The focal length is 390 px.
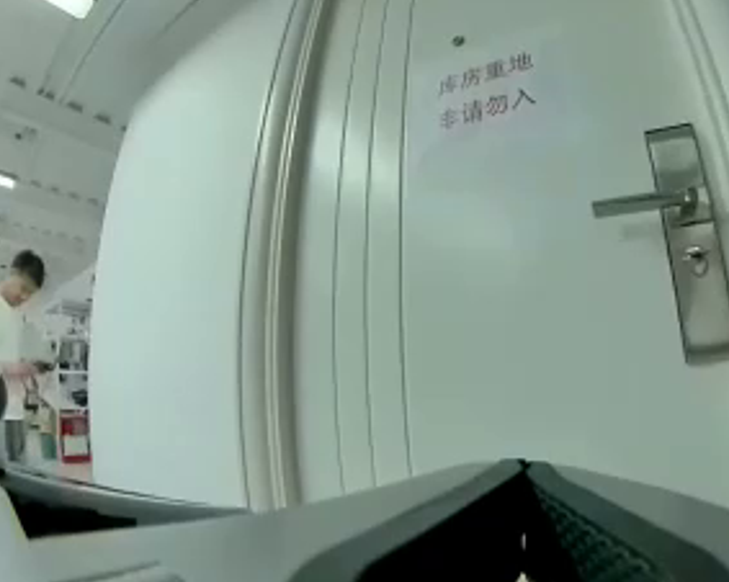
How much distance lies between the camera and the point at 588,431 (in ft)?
1.463

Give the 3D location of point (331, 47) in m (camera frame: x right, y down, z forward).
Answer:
(-0.130, -0.631, 0.985)

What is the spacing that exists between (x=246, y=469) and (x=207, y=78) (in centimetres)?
129.0

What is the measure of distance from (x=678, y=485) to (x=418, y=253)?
0.541 m

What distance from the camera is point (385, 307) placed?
71.6cm

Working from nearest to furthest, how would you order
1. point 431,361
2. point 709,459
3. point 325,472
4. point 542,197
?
point 709,459
point 542,197
point 431,361
point 325,472

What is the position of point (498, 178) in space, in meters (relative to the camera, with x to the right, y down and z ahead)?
(0.206, -0.184, 0.591)

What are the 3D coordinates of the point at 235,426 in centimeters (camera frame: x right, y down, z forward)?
(-29.8, 29.4, 91.3)

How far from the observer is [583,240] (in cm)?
48.2

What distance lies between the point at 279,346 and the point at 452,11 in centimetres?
79.7

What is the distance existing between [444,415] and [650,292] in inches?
14.56

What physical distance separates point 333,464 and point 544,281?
53.2 cm

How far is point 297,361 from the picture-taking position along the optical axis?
2.825 ft

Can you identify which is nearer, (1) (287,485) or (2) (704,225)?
(2) (704,225)

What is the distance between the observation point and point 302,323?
86.5 cm

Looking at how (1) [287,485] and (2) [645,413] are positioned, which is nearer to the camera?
(2) [645,413]

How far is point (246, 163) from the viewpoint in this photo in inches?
40.95

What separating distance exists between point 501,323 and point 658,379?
24.4cm

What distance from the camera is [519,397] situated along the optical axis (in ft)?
1.717

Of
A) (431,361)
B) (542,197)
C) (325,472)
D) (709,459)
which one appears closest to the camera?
(709,459)

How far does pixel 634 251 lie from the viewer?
429 mm

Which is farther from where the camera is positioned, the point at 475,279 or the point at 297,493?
the point at 297,493

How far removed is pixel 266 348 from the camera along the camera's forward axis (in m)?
0.884
